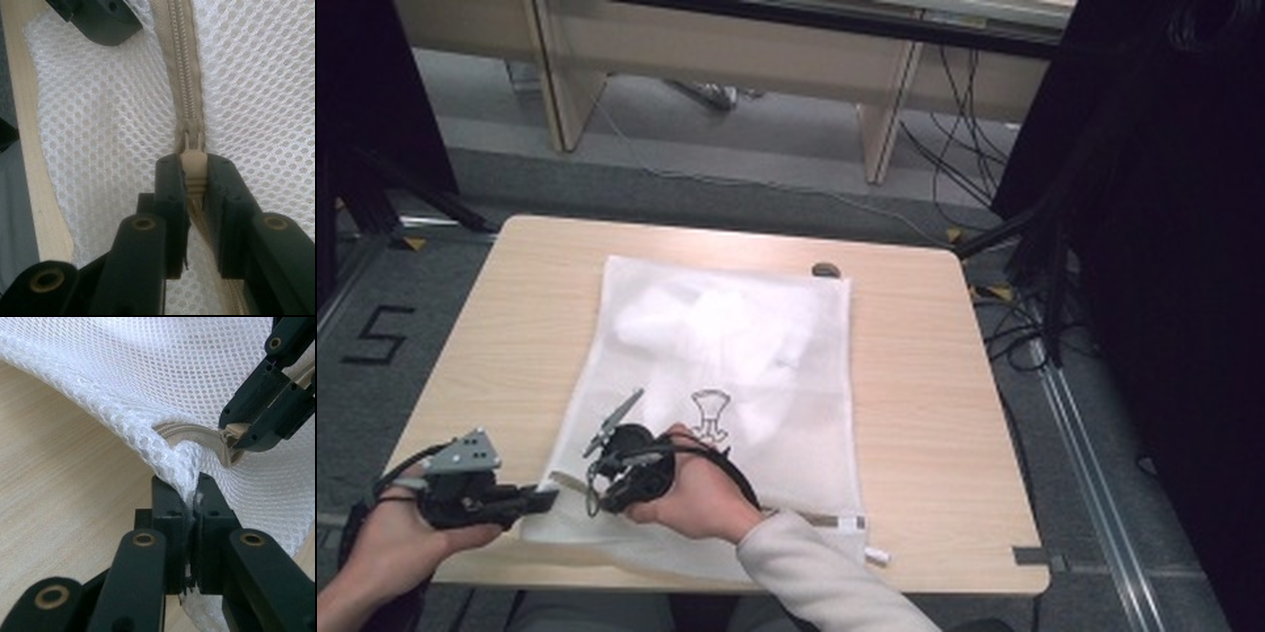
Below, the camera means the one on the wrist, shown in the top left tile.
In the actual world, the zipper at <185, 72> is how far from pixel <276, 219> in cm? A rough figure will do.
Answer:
6 cm
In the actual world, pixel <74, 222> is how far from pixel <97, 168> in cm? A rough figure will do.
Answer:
3 cm
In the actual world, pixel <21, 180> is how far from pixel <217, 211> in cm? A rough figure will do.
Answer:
19 cm
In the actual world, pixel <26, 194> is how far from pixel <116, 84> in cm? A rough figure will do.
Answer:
13 cm
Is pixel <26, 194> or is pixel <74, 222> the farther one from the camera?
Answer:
pixel <26, 194>
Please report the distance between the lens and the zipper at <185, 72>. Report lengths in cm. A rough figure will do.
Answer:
10 cm
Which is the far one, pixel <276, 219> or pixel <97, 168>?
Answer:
pixel <97, 168>
